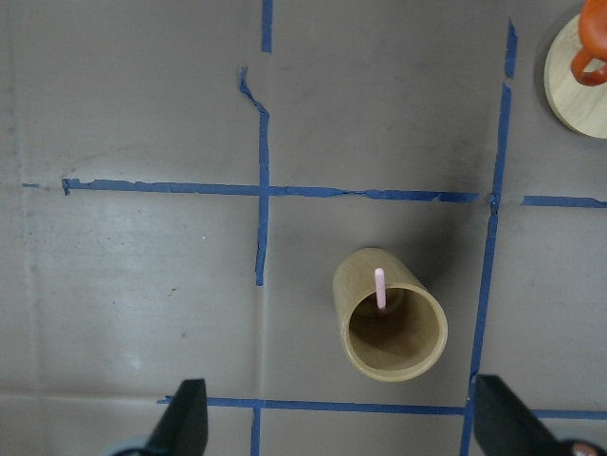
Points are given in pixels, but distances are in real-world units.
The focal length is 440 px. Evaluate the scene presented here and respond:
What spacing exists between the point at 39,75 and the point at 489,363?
555 mm

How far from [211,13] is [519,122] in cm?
31.9

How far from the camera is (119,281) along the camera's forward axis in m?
0.468

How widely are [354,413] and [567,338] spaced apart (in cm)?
24.7

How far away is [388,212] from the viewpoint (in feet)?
1.482

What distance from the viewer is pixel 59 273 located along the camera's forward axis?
1.534 feet

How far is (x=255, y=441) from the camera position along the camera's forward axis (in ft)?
1.642

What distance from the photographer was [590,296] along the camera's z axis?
0.466 metres

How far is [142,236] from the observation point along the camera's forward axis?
1.505 ft

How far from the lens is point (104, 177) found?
44.8 cm

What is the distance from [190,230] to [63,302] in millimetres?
163

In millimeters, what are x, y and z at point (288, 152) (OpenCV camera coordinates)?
(-20, -73, 442)

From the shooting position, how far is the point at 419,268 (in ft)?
1.514

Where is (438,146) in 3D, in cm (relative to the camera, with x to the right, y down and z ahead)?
(13.0, -7.8, 43.9)

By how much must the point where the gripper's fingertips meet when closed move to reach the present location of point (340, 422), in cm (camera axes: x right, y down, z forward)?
(2.5, 16.2, 33.5)

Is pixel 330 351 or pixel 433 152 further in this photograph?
pixel 330 351

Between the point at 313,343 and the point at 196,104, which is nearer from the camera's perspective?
the point at 196,104

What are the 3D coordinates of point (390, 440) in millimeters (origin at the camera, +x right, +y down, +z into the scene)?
(92, 245, 498)

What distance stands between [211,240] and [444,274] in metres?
0.248

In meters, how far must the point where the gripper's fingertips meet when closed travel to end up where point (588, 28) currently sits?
0.298

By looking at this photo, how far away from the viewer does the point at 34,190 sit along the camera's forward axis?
1.483 ft

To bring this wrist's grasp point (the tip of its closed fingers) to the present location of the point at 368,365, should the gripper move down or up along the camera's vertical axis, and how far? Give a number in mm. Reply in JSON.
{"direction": "down", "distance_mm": 52}

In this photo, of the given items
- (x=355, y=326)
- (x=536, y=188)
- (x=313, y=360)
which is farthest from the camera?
(x=313, y=360)

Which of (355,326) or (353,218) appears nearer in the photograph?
(355,326)

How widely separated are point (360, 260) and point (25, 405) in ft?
1.372

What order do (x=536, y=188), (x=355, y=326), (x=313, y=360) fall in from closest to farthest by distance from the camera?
1. (x=355, y=326)
2. (x=536, y=188)
3. (x=313, y=360)

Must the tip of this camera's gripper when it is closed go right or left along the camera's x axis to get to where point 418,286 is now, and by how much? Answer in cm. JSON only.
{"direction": "right", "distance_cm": 7.3}
